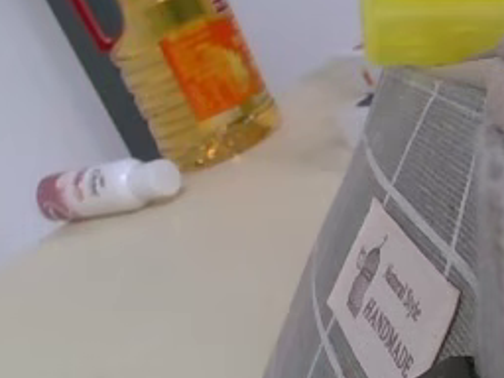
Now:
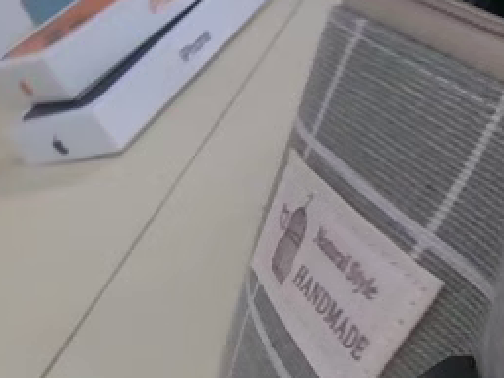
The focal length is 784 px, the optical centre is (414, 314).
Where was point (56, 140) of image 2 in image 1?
hidden
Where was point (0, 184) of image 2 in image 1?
[322, 159]
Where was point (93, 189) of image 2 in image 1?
hidden
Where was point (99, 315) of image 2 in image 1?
hidden
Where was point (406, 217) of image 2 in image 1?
moved
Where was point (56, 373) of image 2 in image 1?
hidden
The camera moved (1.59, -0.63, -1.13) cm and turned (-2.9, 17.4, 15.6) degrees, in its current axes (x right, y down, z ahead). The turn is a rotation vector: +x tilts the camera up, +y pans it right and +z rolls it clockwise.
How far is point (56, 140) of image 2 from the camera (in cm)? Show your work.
Same point in image 1: hidden, so can't triangulate
Depth by eye ≈ 44.0 cm
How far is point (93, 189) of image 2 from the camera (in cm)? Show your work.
Same point in image 1: hidden, so can't triangulate
Depth by eye ≈ 40.7 cm
